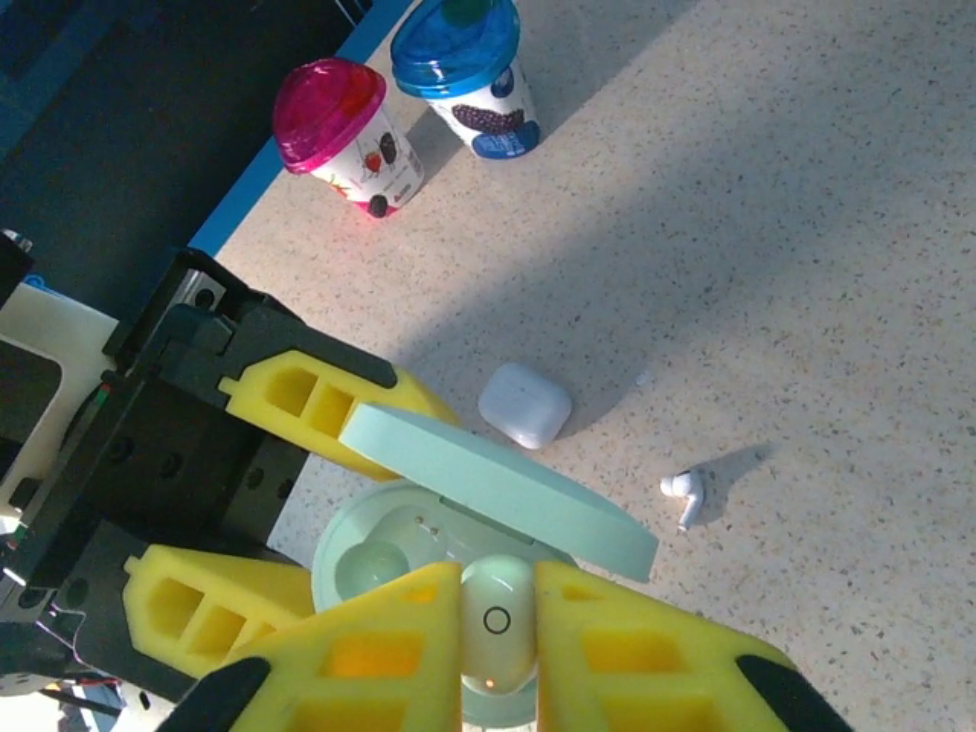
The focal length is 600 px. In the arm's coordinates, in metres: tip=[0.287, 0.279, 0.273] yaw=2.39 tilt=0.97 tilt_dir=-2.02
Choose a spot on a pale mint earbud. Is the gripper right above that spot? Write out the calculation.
Pale mint earbud: pixel (497, 603)
Spot straight below the gripper: (499, 593)
Error right in the picture ≈ 0.001 m
Error up in the picture ≈ -0.001 m
Picture right, in the arm's axes = (cos(yaw), sin(yaw)) = (cos(2.39), sin(2.39)) = (-0.731, 0.683)
Picture up, in the arm's axes = (-sin(yaw), cos(yaw)) = (-0.683, -0.731)
Move = error right × picture right + error up × picture up = 0.001 × (-0.731, 0.683) + (-0.001) × (-0.683, -0.731) = (0.000, 0.001) m
New position = tip + move = (0.287, 0.279) + (0.000, 0.001) = (0.287, 0.280) m
Length of the move = √(0.000² + 0.001²) = 0.001 m
Lined up (within 0.02 m)? 0.001 < 0.02, so yes
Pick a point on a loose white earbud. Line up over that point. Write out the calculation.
Loose white earbud: pixel (687, 493)
Spot straight below the gripper: (499, 593)
Error right in the picture ≈ 0.006 m
Error up in the picture ≈ 0.073 m
Picture right, in the arm's axes = (cos(yaw), sin(yaw)) = (cos(2.39), sin(2.39)) = (-0.731, 0.683)
Picture up, in the arm's axes = (-sin(yaw), cos(yaw)) = (-0.683, -0.731)
Move = error right × picture right + error up × picture up = 0.006 × (-0.731, 0.683) + 0.073 × (-0.683, -0.731) = (-0.054, -0.049) m
New position = tip + move = (0.287, 0.279) + (-0.054, -0.049) = (0.233, 0.230) m
Length of the move = √((-0.054)² + (-0.049)²) = 0.073 m
Lined up already (within 0.02 m)? 0.073 ≥ 0.02, so no
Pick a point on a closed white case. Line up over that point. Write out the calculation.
Closed white case: pixel (526, 404)
Spot straight below the gripper: (499, 593)
Error right in the picture ≈ -0.082 m (measured in the arm's xy plane; from this camera angle, the point appears right of the landing spot)
Error up in the picture ≈ 0.136 m
Picture right, in the arm's axes = (cos(yaw), sin(yaw)) = (cos(2.39), sin(2.39)) = (-0.731, 0.683)
Picture up, in the arm's axes = (-sin(yaw), cos(yaw)) = (-0.683, -0.731)
Move = error right × picture right + error up × picture up = -0.082 × (-0.731, 0.683) + 0.136 × (-0.683, -0.731) = (-0.033, -0.155) m
New position = tip + move = (0.287, 0.279) + (-0.033, -0.155) = (0.254, 0.124) m
Length of the move = √((-0.033)² + (-0.155)²) = 0.158 m
Lined up already (within 0.02 m)? 0.158 ≥ 0.02, so no
